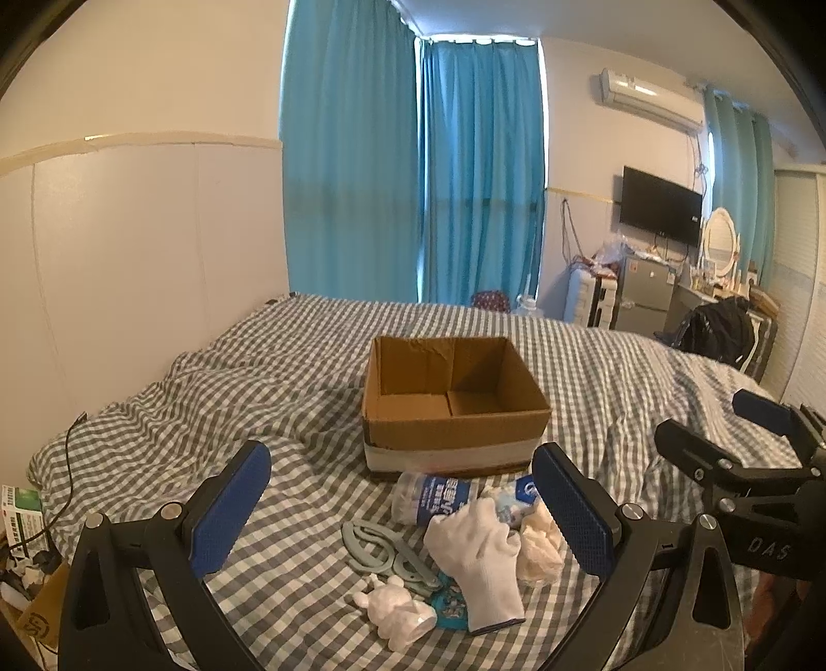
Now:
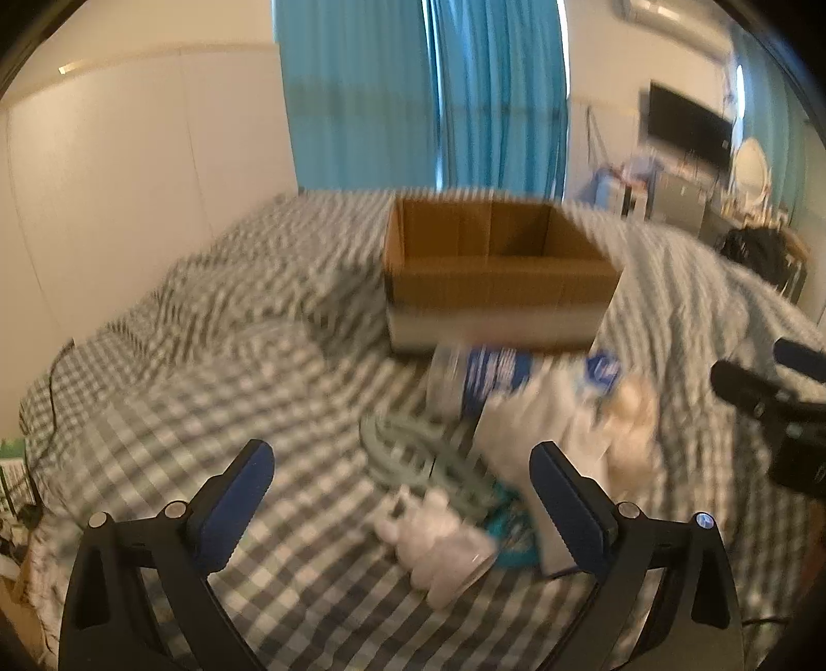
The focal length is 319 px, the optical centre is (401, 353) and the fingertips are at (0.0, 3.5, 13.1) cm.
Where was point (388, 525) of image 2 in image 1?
[362, 597]
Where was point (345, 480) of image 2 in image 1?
[332, 567]
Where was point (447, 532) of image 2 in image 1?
[402, 602]
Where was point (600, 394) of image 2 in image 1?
[525, 507]
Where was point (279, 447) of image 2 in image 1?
[286, 543]
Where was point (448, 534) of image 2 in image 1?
[402, 603]
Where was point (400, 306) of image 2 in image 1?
[374, 447]
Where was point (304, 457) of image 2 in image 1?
[302, 549]
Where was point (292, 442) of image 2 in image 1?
[293, 537]
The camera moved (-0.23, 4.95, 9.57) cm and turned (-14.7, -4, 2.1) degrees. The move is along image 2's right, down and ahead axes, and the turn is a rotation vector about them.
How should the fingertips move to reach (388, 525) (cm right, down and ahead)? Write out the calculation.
In image 1: (362, 597)
Lens distortion: too large to triangulate
Estimated depth ≈ 16.6 cm
Right of the camera ≈ -0.7 cm
Down from the camera ≈ 10.0 cm
From the fingertips = (right, down, depth) − fingertips = (-0.7, 10.0, 16.6) − (0.0, 3.5, 13.1) = (-0.7, 6.5, 3.5) cm
Between the fingers? no
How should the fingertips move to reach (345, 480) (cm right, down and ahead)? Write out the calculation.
In image 1: (332, 567)
Lens distortion: too large to triangulate
Estimated depth ≈ 19.4 cm
Right of the camera ≈ -3.6 cm
Down from the camera ≈ 8.3 cm
From the fingertips = (right, down, depth) − fingertips = (-3.6, 8.3, 19.4) − (0.0, 3.5, 13.1) = (-3.6, 4.8, 6.3) cm
Between the fingers? no
